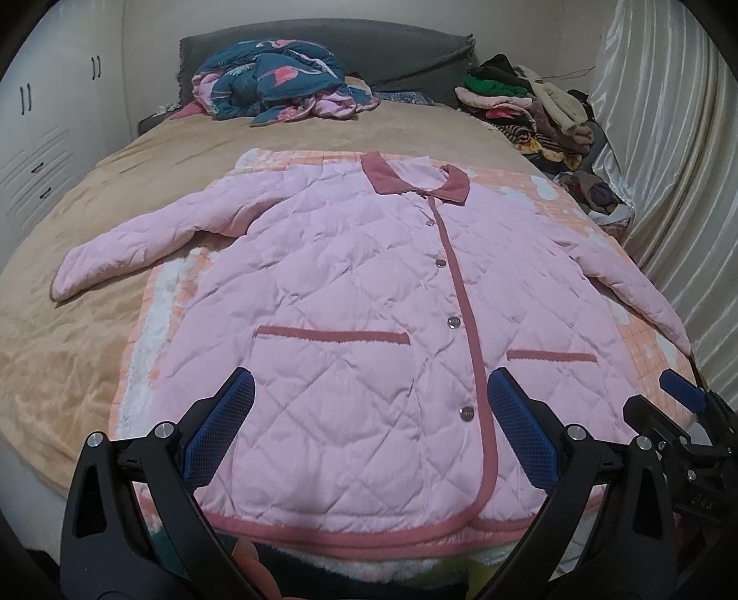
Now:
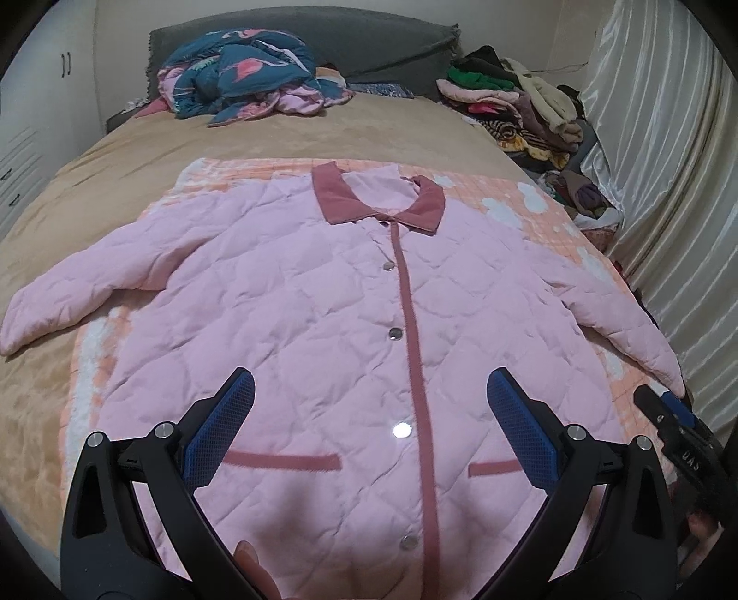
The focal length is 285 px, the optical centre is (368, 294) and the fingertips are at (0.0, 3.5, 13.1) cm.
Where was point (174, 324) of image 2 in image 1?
[262, 251]
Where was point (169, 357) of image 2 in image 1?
[258, 274]
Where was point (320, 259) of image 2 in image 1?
[376, 216]
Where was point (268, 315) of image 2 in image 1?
[342, 246]
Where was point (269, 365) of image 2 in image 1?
[347, 277]
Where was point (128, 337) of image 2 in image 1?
[210, 269]
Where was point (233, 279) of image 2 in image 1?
[309, 224]
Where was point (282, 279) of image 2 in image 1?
[348, 227]
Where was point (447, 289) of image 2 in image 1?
[475, 239]
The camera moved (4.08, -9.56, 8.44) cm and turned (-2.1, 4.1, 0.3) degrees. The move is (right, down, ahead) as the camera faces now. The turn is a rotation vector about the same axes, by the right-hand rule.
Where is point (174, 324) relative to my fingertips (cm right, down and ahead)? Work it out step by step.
Same point in image 1: (262, 251)
Lens distortion: too large to triangulate
Depth by eye ~ 24.1 cm
Right of the camera ~ -19.9 cm
Down from the camera ~ 3.1 cm
Offset = (right, down, depth) - fingertips = (-19.9, 3.1, 24.1) - (0.0, 3.5, 13.1) = (-19.9, -0.4, 11.0) cm
Between the fingers? no
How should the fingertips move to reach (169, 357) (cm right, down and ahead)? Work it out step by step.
Same point in image 1: (258, 274)
Lens distortion: too large to triangulate
Depth by eye ~ 21.7 cm
Right of the camera ~ -19.0 cm
Down from the camera ~ 6.1 cm
Offset = (right, down, depth) - fingertips = (-19.0, 6.1, 21.7) - (0.0, 3.5, 13.1) = (-19.0, 2.6, 8.6) cm
Between the fingers? no
